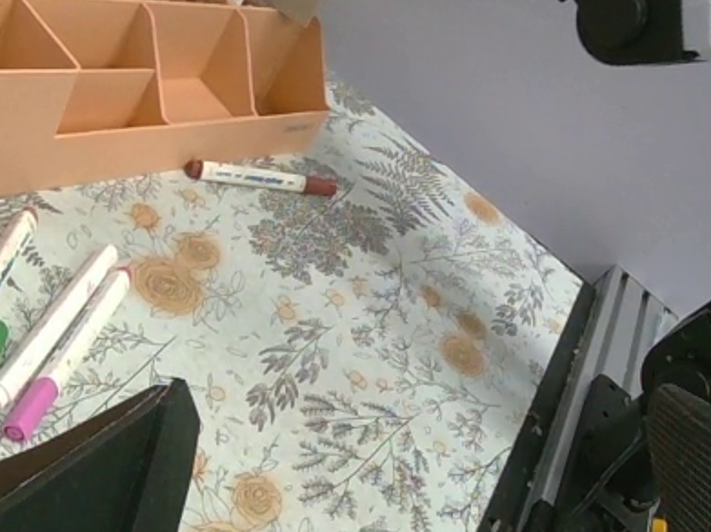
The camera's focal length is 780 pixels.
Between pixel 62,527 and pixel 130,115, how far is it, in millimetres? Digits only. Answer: 454
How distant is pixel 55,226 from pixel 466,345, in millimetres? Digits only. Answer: 292
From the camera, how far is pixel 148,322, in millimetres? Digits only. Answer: 444
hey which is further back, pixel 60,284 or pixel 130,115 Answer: pixel 130,115
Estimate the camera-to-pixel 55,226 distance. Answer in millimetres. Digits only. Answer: 459
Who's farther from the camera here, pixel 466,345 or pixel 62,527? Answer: pixel 466,345
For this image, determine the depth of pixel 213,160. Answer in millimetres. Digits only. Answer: 571
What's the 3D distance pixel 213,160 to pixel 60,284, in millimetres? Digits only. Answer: 172
